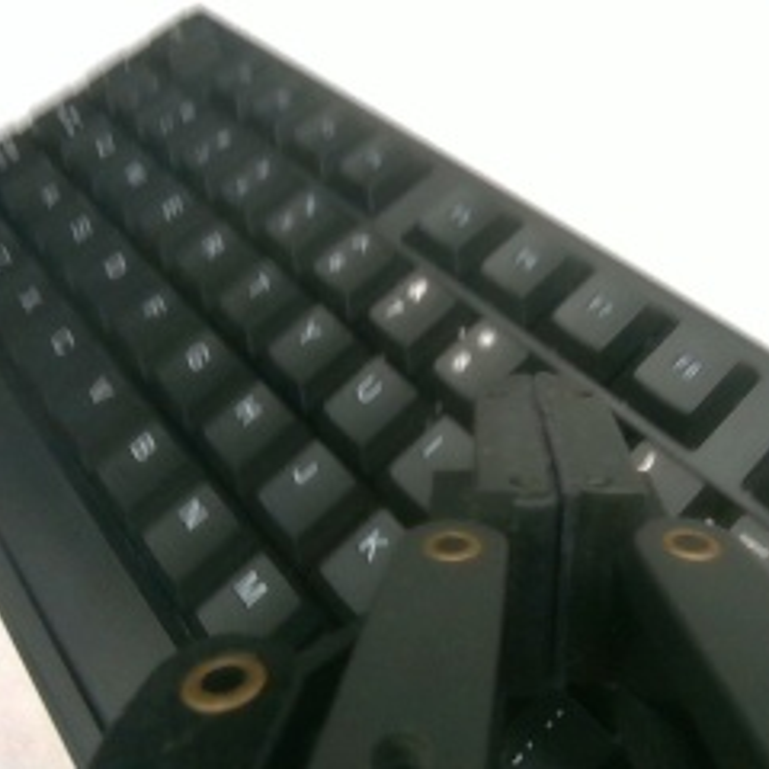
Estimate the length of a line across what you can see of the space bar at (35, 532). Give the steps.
True size ≈ 1.6 cm
Opposite edges: (8, 548), (84, 506)
Apparent size = √((84 − 8)² + (548 − 506)²) = 87 px
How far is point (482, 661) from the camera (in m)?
0.054
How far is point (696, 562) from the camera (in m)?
0.067
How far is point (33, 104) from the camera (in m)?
0.234
